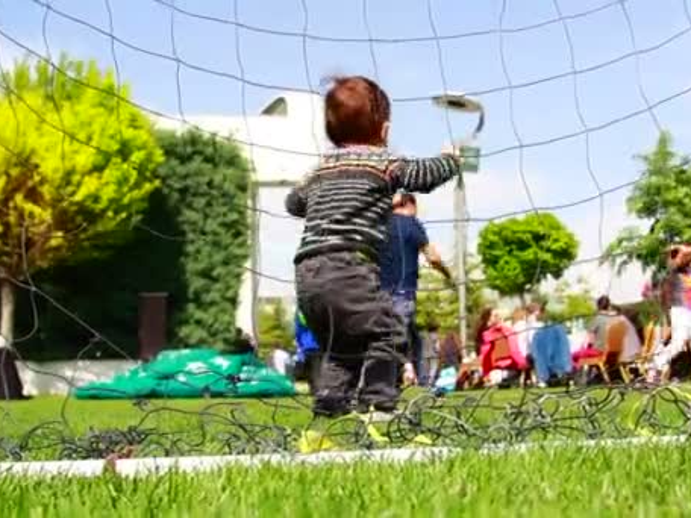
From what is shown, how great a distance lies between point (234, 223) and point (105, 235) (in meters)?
15.0

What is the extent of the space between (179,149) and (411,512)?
1353 centimetres

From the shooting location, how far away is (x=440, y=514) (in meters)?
2.21

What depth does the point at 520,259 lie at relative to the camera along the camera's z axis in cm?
762

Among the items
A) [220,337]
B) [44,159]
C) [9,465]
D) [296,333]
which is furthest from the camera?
[220,337]

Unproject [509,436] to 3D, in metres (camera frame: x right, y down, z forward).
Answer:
(0.45, 0.49, 4.33)

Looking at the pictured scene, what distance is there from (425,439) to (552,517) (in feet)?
7.54

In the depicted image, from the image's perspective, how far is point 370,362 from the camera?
210 inches

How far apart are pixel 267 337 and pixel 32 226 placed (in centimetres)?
316

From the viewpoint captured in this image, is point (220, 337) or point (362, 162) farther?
point (220, 337)

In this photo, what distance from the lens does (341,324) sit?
5243mm

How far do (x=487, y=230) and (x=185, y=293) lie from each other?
19.2 metres

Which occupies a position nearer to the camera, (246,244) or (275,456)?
(275,456)

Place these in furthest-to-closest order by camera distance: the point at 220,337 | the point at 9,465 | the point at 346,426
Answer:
1. the point at 220,337
2. the point at 346,426
3. the point at 9,465

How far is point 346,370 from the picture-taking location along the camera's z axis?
5512 mm

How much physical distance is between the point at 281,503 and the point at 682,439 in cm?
160

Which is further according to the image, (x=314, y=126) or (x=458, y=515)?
(x=314, y=126)

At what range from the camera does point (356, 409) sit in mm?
5336

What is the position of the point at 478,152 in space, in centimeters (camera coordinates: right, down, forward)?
(45, -36, 532)

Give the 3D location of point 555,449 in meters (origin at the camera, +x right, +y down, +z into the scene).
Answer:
(0.49, 0.44, 3.67)

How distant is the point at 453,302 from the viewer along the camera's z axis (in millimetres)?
11232

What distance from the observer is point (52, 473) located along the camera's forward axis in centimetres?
358

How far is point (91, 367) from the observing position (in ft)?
91.3
